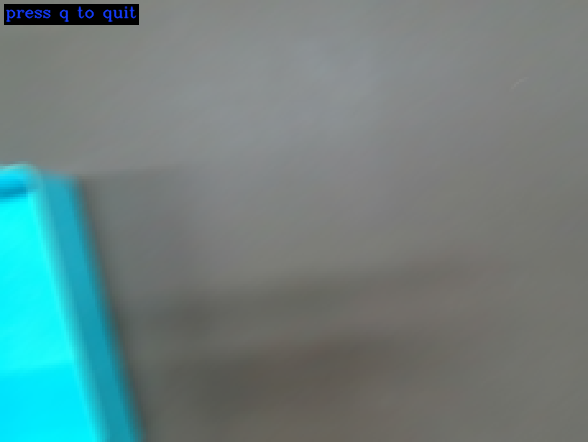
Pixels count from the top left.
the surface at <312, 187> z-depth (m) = 0.55
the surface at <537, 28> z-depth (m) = 0.54
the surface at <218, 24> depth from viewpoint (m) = 0.54
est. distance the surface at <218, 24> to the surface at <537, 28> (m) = 0.31
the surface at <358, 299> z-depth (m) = 0.56
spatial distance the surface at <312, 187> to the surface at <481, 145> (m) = 0.17
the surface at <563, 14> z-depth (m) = 0.54
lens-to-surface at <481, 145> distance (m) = 0.55
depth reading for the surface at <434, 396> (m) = 0.57
